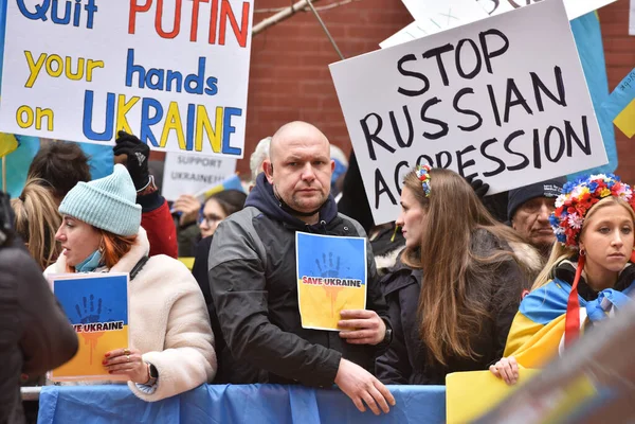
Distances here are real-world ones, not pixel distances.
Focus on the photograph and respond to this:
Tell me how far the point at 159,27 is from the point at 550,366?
6.23 meters

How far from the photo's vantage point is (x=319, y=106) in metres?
14.3

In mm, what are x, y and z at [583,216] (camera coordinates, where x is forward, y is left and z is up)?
(6461, -1056, -19)

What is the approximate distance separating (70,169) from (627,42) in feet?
24.5

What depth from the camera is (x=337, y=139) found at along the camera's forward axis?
14.2 m

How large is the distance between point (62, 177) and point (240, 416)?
2216mm

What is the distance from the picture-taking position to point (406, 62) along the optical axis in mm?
7885

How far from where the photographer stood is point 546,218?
316 inches

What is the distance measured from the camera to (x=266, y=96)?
1435 centimetres

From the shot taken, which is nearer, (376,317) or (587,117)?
(376,317)

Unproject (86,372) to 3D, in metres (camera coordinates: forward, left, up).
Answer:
(5.63, 0.80, -0.55)

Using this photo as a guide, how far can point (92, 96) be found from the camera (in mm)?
7485

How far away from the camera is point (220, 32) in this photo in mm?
7769

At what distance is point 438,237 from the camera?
22.2ft

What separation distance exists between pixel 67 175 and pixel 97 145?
1586 millimetres

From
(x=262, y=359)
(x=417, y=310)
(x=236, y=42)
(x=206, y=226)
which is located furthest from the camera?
(x=206, y=226)

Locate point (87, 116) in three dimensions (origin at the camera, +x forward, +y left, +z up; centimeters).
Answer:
(745, 105, 44)

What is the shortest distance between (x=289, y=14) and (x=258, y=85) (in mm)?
2822

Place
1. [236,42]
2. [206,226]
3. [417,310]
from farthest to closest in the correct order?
1. [206,226]
2. [236,42]
3. [417,310]

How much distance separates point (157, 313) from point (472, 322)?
1294mm

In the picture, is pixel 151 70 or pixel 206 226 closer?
pixel 151 70

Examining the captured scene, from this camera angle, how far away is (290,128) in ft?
20.9

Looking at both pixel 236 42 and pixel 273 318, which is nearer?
pixel 273 318
